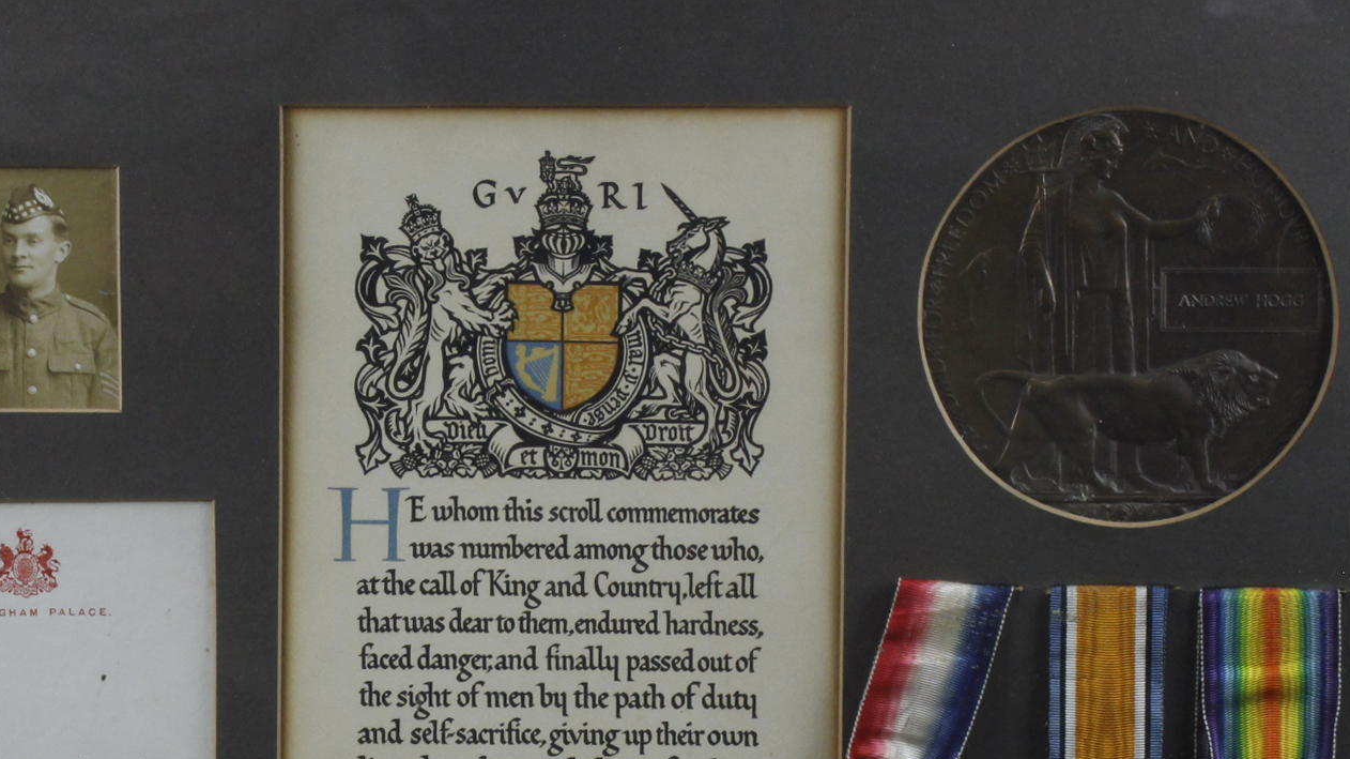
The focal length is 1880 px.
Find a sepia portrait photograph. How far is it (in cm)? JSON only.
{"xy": [27, 288], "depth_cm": 53.9}
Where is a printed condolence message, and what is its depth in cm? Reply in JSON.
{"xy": [562, 570], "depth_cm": 54.5}
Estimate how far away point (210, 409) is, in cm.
54.3
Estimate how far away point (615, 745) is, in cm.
54.7
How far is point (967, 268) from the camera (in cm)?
54.1
